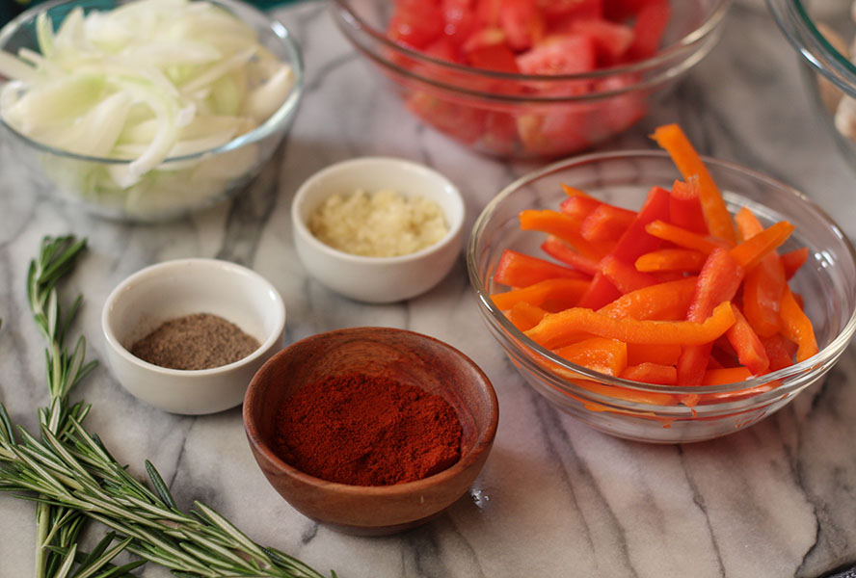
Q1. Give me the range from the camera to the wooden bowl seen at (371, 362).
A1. around 49.9 centimetres

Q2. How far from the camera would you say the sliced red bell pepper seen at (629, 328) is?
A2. around 47.4 centimetres

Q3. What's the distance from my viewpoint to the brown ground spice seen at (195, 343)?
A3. around 51.7 centimetres

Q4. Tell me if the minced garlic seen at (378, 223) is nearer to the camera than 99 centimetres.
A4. yes

